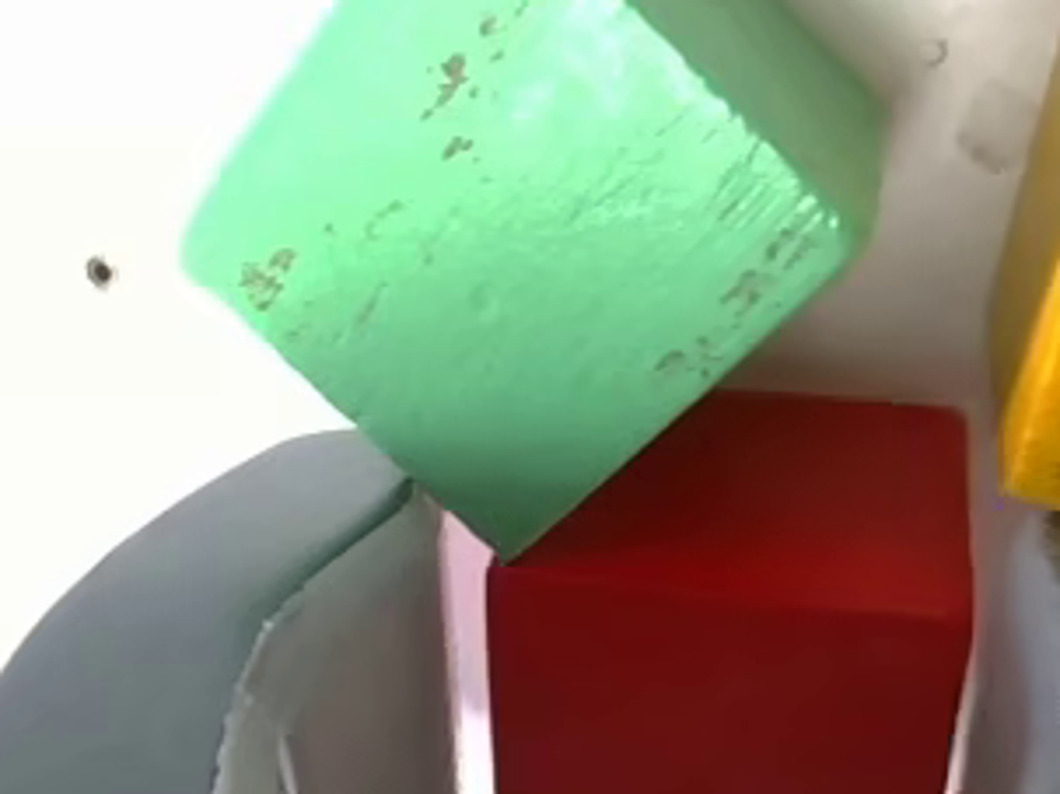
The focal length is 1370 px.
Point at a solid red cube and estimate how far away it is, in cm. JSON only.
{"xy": [736, 638], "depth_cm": 10.7}
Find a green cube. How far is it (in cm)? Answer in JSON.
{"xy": [557, 162], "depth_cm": 9.3}
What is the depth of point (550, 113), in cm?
9.1
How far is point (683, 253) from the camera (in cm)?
9.3
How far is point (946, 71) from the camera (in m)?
0.122
